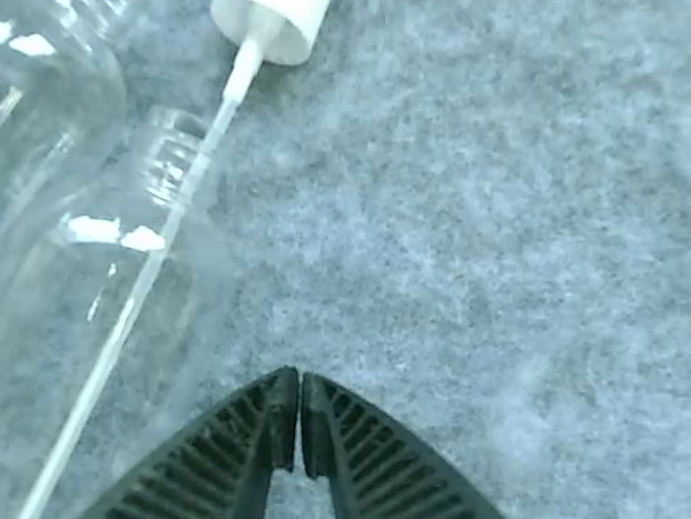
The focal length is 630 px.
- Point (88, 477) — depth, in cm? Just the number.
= 13.0
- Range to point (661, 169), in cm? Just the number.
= 14.0
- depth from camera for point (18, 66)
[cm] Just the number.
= 14.7
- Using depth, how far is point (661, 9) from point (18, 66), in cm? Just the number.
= 15.0
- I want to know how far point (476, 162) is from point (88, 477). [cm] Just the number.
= 10.8
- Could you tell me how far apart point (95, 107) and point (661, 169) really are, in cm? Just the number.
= 12.8
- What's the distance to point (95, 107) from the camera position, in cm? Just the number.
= 14.5
